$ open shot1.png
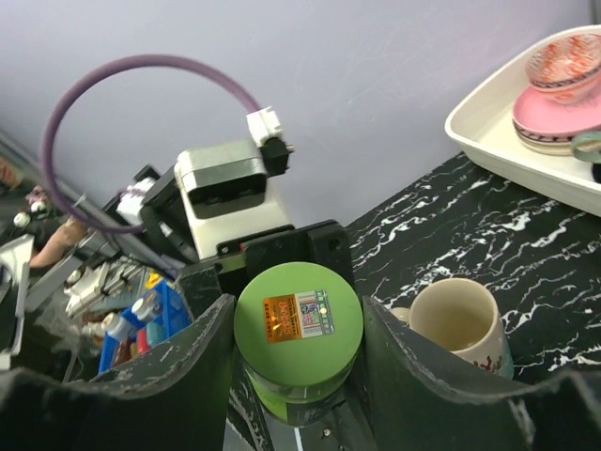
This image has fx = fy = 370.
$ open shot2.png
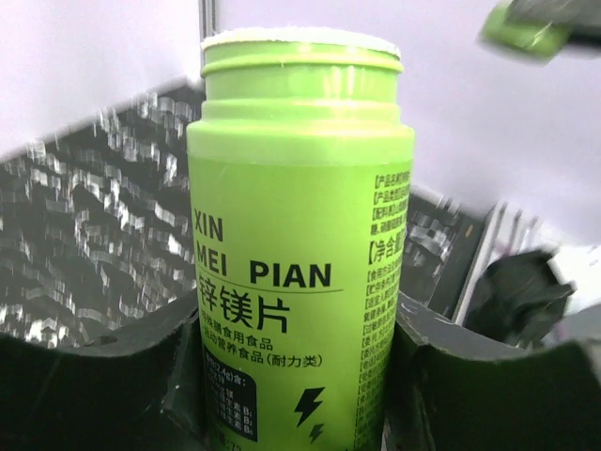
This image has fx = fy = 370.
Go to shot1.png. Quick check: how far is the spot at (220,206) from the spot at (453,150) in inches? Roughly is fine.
27 inches
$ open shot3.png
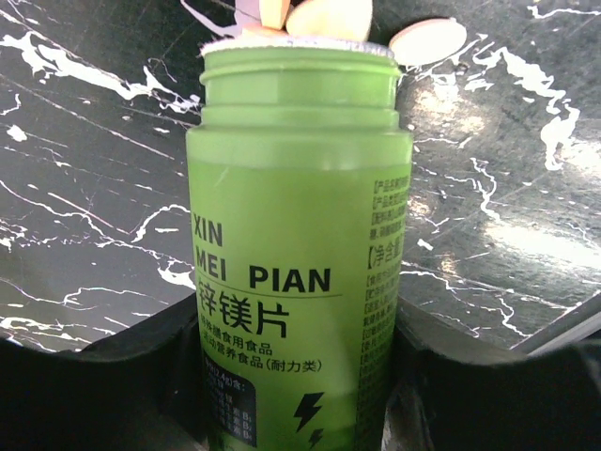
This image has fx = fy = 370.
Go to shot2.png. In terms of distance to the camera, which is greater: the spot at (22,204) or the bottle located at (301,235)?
The spot at (22,204)
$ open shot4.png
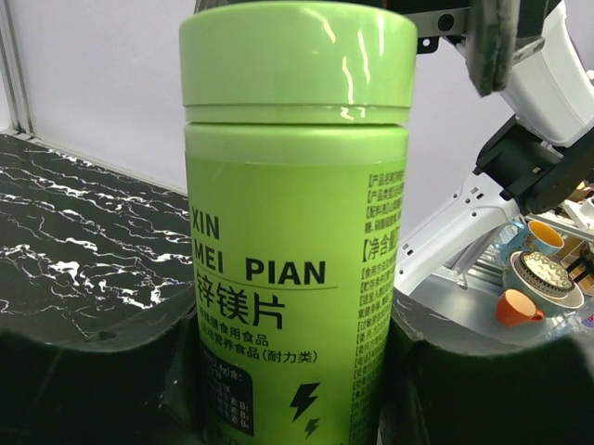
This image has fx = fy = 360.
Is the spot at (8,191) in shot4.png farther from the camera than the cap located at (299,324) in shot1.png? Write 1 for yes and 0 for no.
1
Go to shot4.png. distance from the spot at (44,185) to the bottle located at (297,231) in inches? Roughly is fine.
30 inches
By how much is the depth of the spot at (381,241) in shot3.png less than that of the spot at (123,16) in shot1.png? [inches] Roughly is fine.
19 inches
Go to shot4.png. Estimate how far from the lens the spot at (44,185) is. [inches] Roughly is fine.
26 inches
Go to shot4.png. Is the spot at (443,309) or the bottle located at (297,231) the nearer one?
The bottle located at (297,231)
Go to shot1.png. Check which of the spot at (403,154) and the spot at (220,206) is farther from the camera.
The spot at (403,154)
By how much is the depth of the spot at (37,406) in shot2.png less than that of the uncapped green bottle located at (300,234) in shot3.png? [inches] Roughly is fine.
1 inch
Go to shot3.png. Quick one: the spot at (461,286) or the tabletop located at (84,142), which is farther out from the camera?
The spot at (461,286)
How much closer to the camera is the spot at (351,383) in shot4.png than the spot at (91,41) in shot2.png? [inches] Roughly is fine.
22 inches
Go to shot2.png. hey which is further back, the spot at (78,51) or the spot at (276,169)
The spot at (78,51)
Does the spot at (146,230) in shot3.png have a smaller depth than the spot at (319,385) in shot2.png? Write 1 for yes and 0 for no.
0
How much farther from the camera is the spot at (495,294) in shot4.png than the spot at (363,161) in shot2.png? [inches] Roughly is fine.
28 inches
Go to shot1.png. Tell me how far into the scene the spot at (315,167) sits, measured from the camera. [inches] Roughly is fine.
31 inches
